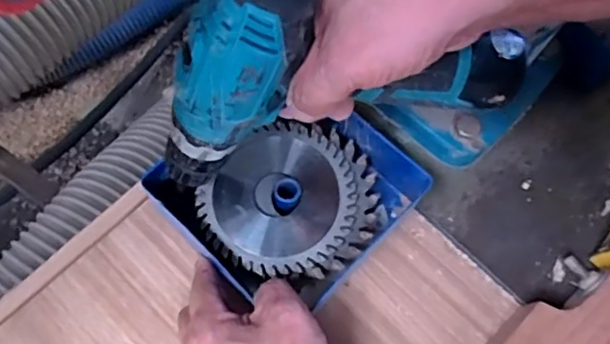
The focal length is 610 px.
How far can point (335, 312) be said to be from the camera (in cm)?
45.1

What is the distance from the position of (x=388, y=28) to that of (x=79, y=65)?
116.2 cm

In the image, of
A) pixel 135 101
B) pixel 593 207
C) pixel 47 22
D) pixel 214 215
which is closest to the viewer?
pixel 214 215

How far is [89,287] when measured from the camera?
1.466 ft

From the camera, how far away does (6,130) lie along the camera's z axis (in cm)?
125.8

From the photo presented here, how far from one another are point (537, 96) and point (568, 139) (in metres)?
0.045

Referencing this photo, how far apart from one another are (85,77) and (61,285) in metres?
0.957

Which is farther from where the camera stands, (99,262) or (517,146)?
(517,146)

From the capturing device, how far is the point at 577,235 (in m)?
0.480

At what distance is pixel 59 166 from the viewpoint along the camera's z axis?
123.3 centimetres

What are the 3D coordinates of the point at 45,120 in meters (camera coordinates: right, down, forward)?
(-0.538, -0.107, 1.266)

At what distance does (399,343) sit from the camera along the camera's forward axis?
1.466 ft

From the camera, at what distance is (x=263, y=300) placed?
1.258ft

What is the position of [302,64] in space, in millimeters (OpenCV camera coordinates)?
(-1, -56, 320)

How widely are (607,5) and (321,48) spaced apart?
136 mm

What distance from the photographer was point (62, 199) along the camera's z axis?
1.836ft

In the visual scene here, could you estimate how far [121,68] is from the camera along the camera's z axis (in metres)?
1.320

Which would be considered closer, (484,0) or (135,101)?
(484,0)

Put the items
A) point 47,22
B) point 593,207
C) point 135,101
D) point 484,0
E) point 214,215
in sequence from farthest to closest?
1. point 135,101
2. point 47,22
3. point 593,207
4. point 214,215
5. point 484,0

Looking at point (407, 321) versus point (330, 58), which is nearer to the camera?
point (330, 58)

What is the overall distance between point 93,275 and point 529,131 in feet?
1.206

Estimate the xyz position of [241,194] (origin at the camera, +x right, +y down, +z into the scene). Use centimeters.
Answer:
(-4.7, 1.6, 44.8)

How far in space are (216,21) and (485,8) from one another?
0.123m
